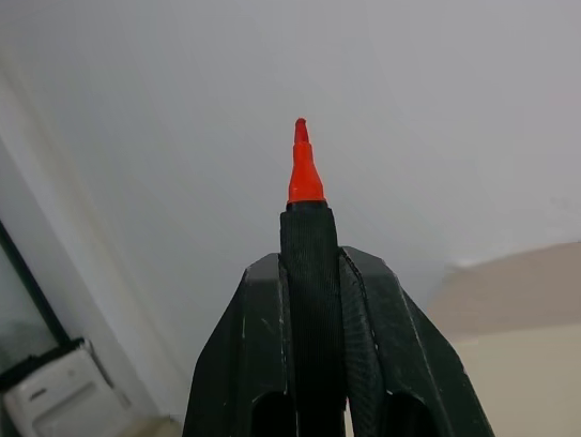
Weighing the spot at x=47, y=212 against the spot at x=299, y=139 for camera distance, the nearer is the spot at x=299, y=139.
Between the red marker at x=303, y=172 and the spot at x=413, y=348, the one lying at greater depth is the red marker at x=303, y=172.
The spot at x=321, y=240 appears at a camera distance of 92 mm.
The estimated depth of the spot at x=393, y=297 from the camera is 74 mm.
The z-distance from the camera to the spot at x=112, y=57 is 836 mm.
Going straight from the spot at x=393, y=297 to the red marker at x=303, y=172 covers 42 mm.
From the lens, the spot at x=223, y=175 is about 823 mm away.
